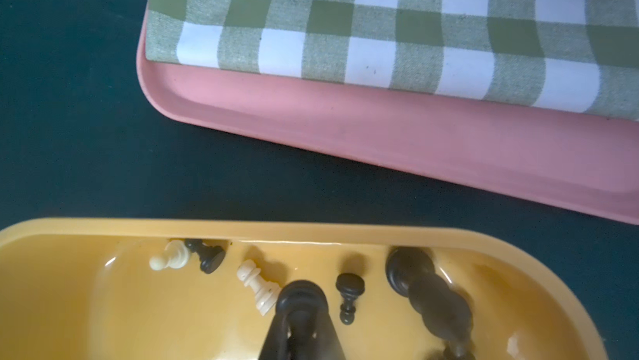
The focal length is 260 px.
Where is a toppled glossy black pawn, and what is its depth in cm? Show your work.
Pixel: (349, 283)
Edge pixels: (350, 273), (350, 324)
Size in pixels = 324 - 273 = 51 px
Real size ~ 2.8 cm
Depth = focal length * real size / size in pixels = 260 * 2.8 / 51 = 14.3 cm
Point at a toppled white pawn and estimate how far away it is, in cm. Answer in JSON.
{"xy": [176, 256], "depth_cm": 15.5}
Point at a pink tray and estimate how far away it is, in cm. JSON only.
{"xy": [574, 162], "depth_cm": 13.7}
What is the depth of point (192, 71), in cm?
16.1
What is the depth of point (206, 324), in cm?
16.3
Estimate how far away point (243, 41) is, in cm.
14.6
